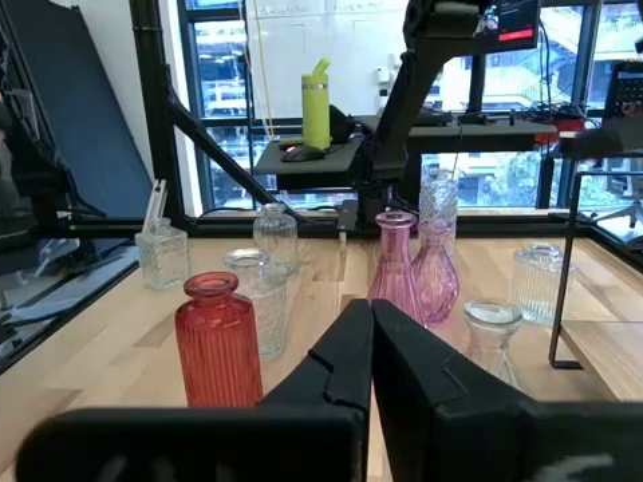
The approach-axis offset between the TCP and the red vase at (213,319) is 6 inches.
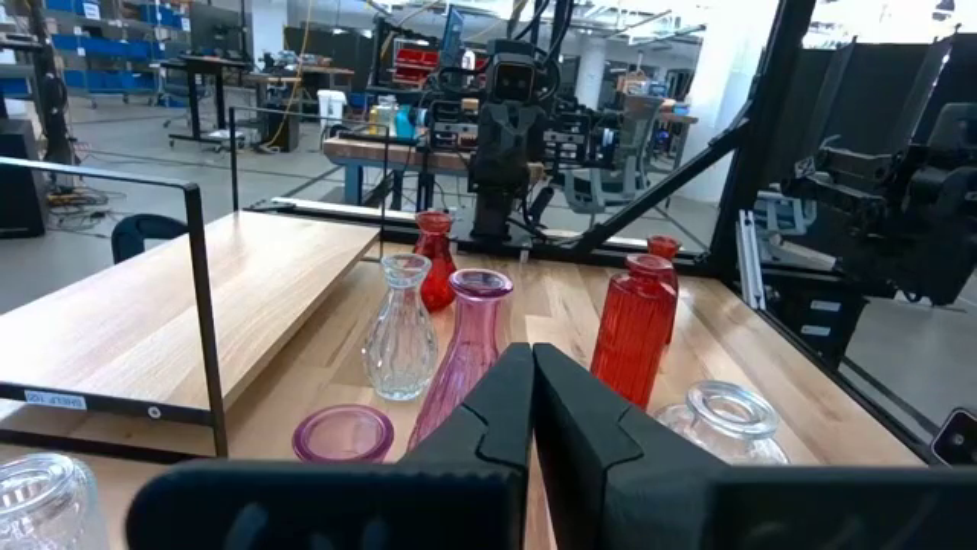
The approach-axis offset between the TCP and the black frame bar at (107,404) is 6 inches.
